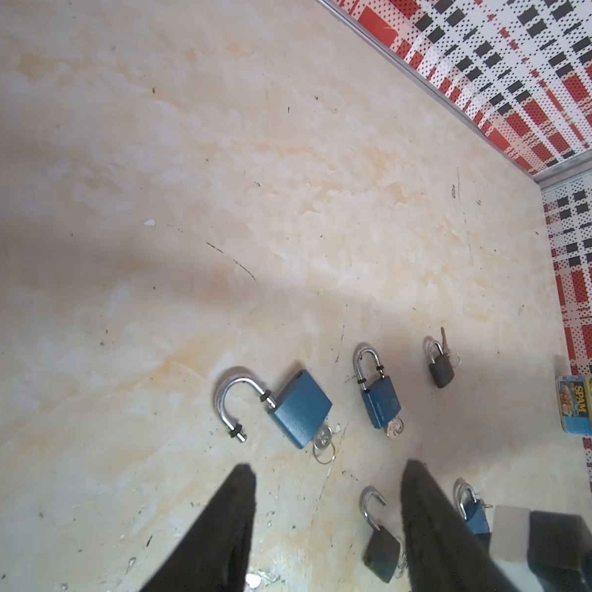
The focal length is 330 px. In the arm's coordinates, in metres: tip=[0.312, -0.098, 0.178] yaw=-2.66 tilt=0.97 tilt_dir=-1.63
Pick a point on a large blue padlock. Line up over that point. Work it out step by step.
Large blue padlock: pixel (302, 410)
Where the gripper would land: (172, 443)
Offset right in the picture ≈ 0.092 m
Offset up in the picture ≈ 0.018 m
Picture right, in the arm's axes = (cos(yaw), sin(yaw)) = (cos(-2.66), sin(-2.66)) = (-0.886, -0.463)
Picture up, in the arm's axes = (-sin(yaw), cos(yaw)) = (0.463, -0.886)
Move = offset right · picture right + offset up · picture up = 0.092 · (-0.886, -0.463) + 0.018 · (0.463, -0.886) = (-0.073, -0.059) m
New position = tip + move = (0.312, -0.098) + (-0.073, -0.059) = (0.239, -0.157) m
Length of the move = √((-0.073)² + (-0.059)²) = 0.094 m
Lined up before moving (within 0.02 m)? 0.094 ≥ 0.02, so no
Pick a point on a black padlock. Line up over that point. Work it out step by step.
Black padlock: pixel (381, 554)
Where the gripper would land: (172, 443)
Offset right in the picture ≈ 0.181 m
Offset up in the picture ≈ -0.094 m
Picture right, in the arm's axes = (cos(yaw), sin(yaw)) = (cos(-2.66), sin(-2.66)) = (-0.886, -0.463)
Picture up, in the arm's axes = (-sin(yaw), cos(yaw)) = (0.463, -0.886)
Move = offset right · picture right + offset up · picture up = 0.181 · (-0.886, -0.463) + (-0.094) · (0.463, -0.886) = (-0.204, -0.001) m
New position = tip + move = (0.312, -0.098) + (-0.204, -0.001) = (0.108, -0.099) m
Length of the move = √((-0.204)² + (-0.001)²) = 0.204 m
Lined up before moving (within 0.02 m)? 0.204 ≥ 0.02, so no
